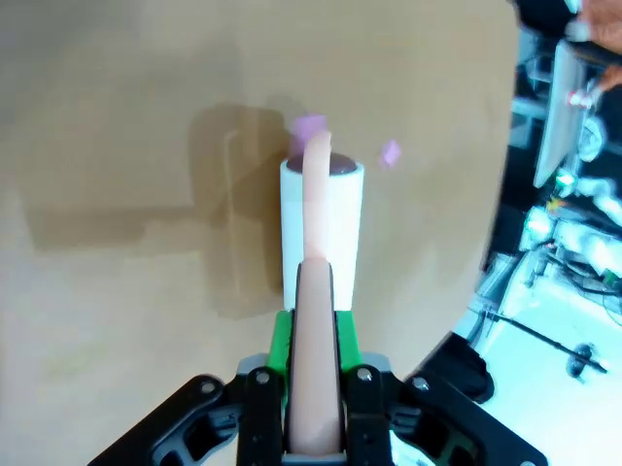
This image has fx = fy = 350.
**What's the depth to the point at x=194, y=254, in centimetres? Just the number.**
17.7

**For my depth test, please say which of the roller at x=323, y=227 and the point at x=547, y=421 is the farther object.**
point at x=547, y=421

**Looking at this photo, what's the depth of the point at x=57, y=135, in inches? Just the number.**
4.3

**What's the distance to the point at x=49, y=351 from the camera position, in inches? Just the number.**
5.2

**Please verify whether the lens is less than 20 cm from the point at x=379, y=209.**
Nope

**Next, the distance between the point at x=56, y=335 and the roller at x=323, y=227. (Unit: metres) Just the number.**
0.140

